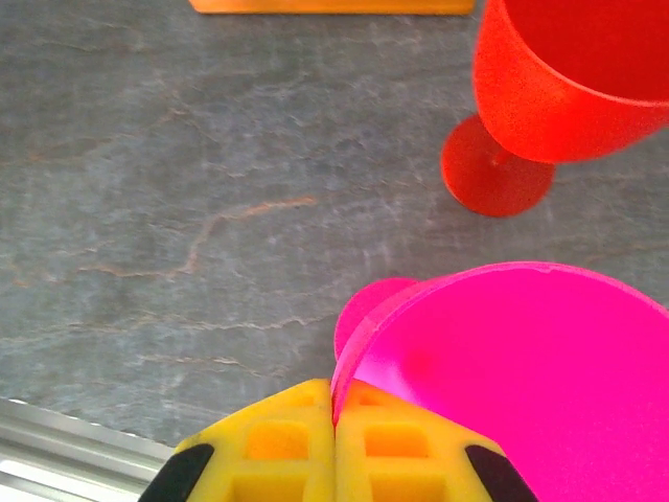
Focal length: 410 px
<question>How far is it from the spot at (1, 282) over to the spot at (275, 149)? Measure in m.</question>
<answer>Approx. 0.242 m</answer>
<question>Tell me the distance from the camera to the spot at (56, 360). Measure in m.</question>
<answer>Approx. 0.306 m</answer>
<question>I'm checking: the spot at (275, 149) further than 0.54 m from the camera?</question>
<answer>No</answer>
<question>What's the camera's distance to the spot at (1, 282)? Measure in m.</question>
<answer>Approx. 0.320 m</answer>
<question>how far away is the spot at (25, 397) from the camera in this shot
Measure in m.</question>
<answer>Approx. 0.306 m</answer>
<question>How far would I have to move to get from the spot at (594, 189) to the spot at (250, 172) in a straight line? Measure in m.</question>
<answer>Approx. 0.238 m</answer>
